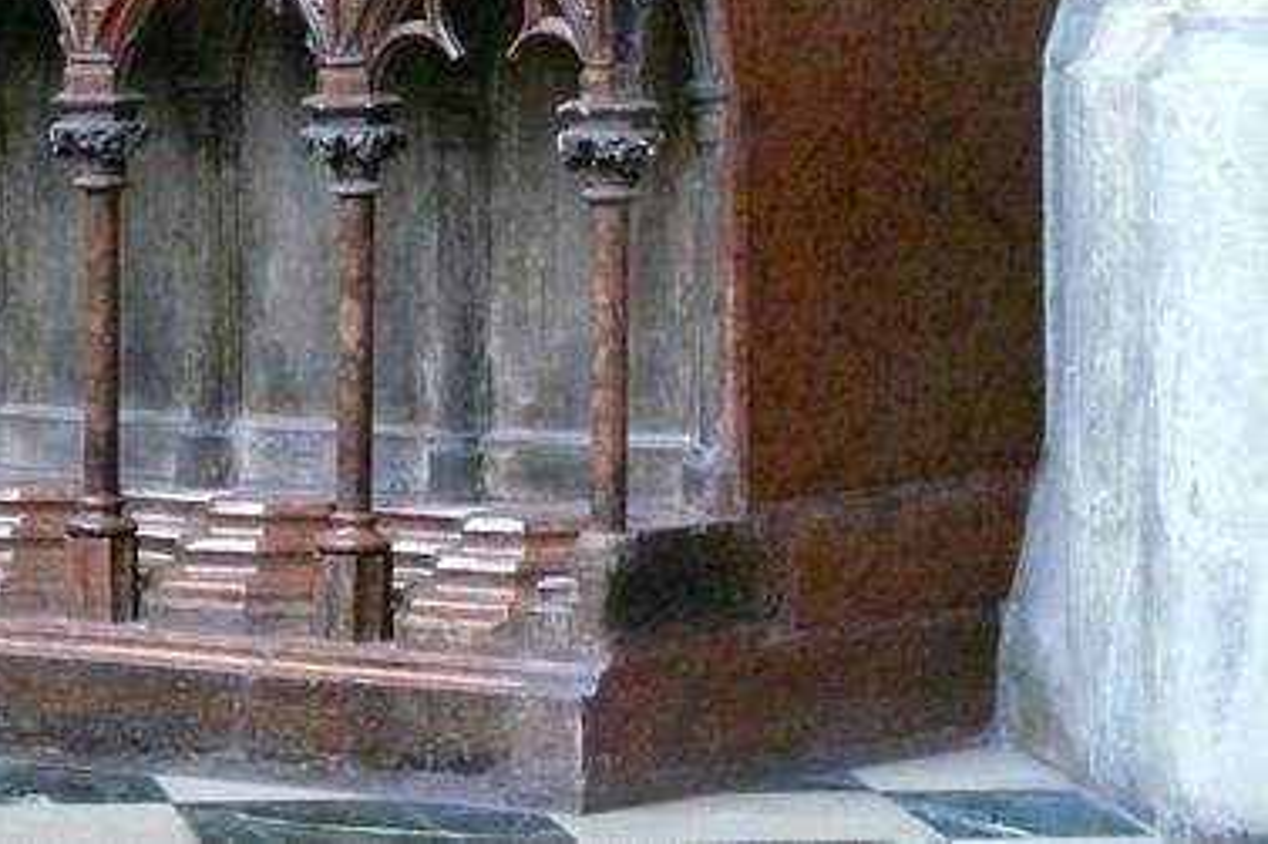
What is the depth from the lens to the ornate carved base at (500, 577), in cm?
915.2
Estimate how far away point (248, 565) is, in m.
8.521
